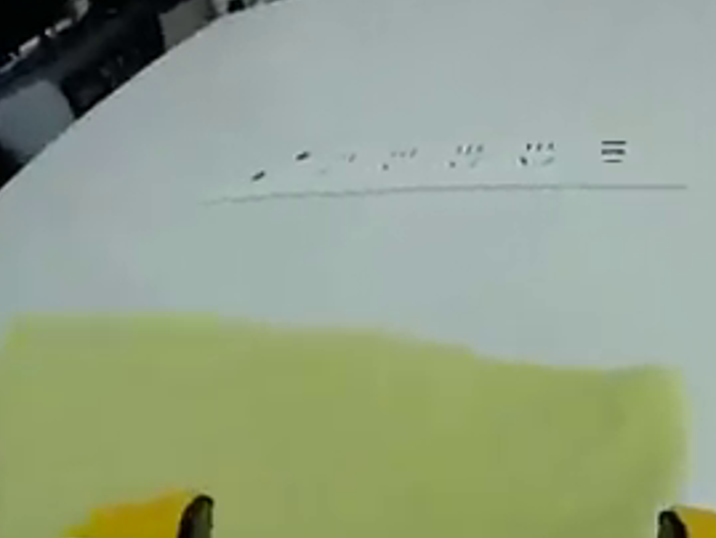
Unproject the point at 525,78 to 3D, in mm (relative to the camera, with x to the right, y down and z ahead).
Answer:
(121, -139, 381)

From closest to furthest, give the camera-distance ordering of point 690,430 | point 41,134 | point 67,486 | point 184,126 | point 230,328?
1. point 690,430
2. point 67,486
3. point 230,328
4. point 184,126
5. point 41,134

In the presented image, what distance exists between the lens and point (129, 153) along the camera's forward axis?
1.746ft

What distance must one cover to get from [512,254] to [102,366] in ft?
0.700

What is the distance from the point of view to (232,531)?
0.177 m

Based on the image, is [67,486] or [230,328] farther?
[230,328]

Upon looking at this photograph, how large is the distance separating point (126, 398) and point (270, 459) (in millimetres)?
92

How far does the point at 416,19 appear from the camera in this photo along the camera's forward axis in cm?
57.9

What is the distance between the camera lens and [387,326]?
235 millimetres

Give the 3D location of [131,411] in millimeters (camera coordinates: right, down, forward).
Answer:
(-105, 65, 239)

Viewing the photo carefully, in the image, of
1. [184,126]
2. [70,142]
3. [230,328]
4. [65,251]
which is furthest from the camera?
[70,142]

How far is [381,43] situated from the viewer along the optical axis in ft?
1.771

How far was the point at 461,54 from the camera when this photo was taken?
45.4 cm

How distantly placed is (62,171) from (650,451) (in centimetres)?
62.8

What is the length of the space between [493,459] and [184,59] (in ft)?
2.589

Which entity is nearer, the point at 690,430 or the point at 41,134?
the point at 690,430

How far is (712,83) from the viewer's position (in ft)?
1.002

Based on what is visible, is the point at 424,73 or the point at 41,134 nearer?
the point at 424,73

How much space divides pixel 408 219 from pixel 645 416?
164mm

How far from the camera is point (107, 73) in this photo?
6.459 ft

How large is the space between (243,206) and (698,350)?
27.7 centimetres

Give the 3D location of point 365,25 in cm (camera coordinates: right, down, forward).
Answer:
(0.5, -28.5, 61.6)

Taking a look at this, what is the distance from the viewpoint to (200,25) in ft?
7.481
